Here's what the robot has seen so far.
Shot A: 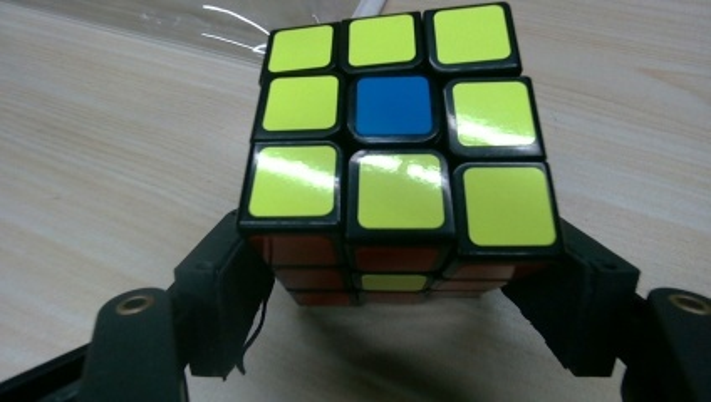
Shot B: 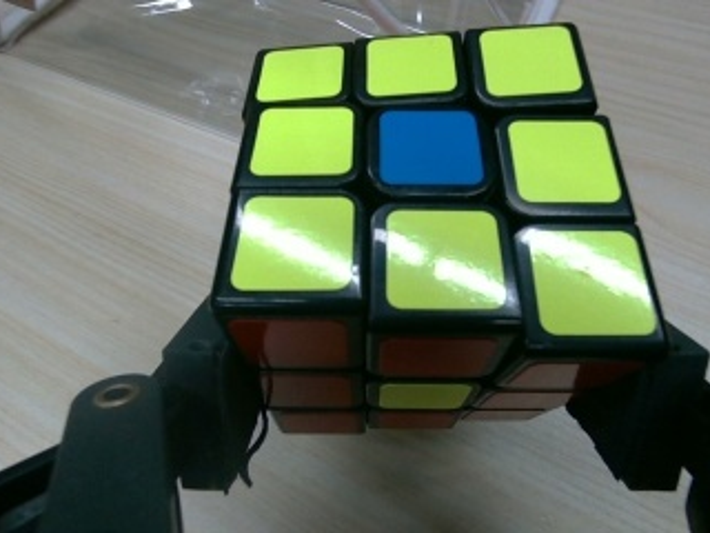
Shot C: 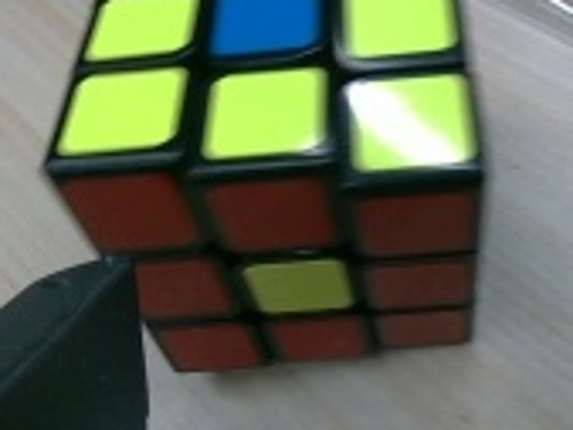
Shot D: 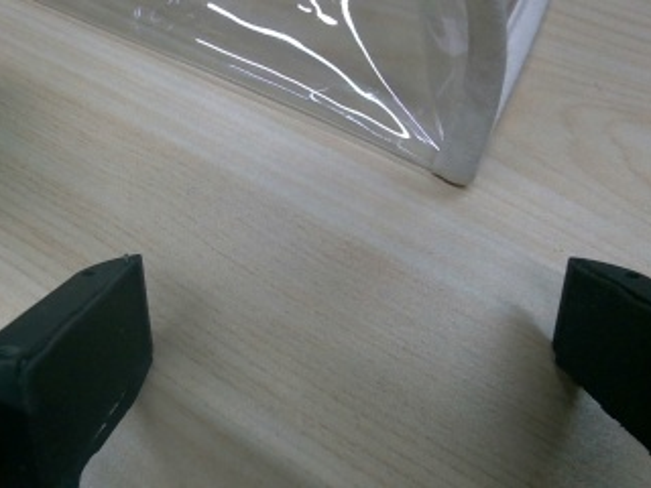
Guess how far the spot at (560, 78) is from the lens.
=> Depth: 13.7 cm.
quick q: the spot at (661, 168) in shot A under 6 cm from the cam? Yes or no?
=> No.
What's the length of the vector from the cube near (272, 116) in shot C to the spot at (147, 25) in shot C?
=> About 2.8 cm apart.
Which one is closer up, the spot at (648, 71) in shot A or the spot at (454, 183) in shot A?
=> Looks like the spot at (454, 183) in shot A.
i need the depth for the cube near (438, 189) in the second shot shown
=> 6.7 cm.
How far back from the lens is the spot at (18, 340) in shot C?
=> It's 7.3 cm away.
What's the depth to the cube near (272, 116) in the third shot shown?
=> Maybe 9.9 cm.
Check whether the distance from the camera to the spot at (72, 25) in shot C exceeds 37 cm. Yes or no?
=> No.
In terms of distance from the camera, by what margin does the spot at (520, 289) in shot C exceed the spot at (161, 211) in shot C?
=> My estimate is 3.5 cm.
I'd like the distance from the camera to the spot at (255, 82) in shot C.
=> About 10.3 cm from the camera.
